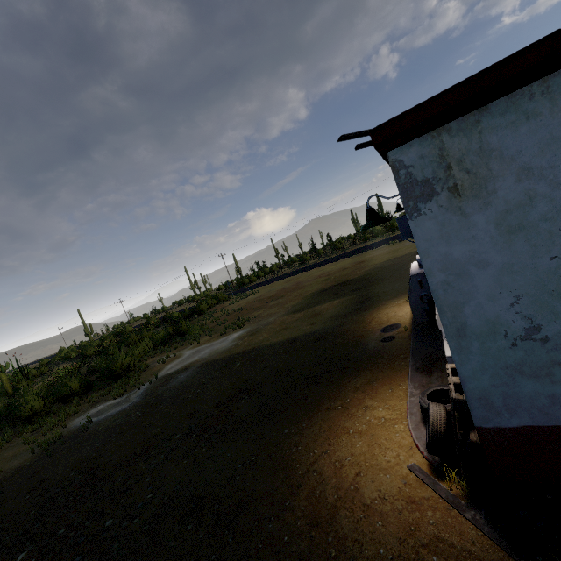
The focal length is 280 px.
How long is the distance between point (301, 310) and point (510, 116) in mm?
15416

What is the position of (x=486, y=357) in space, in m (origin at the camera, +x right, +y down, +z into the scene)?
(2.16, 0.80, 2.94)

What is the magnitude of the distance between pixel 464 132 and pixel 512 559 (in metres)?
4.03

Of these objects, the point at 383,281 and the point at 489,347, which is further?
the point at 383,281

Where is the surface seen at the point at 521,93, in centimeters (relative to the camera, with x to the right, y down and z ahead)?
(201, -157, 235)

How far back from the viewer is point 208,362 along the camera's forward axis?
1462 cm

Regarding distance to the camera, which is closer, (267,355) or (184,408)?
(184,408)

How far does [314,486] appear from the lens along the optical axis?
433 centimetres

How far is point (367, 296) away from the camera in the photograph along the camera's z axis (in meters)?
14.6

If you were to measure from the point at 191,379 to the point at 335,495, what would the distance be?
403 inches

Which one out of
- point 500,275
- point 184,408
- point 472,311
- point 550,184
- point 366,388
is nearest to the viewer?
point 550,184

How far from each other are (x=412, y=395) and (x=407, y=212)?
3.98 metres

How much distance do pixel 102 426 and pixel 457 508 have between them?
42.0 feet

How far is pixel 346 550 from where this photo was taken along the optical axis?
3.25 metres

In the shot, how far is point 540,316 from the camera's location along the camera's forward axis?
266cm

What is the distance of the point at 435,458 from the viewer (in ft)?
12.8

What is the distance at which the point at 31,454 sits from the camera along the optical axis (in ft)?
37.7

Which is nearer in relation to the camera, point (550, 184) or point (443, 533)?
point (550, 184)

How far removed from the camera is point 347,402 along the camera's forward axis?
241 inches

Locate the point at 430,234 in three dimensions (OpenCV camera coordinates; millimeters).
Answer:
(1546, -473, 2885)

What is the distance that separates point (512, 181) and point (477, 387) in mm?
2113

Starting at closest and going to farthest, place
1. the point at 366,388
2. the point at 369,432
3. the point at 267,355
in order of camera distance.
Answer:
the point at 369,432, the point at 366,388, the point at 267,355

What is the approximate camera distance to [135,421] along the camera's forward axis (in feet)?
34.3
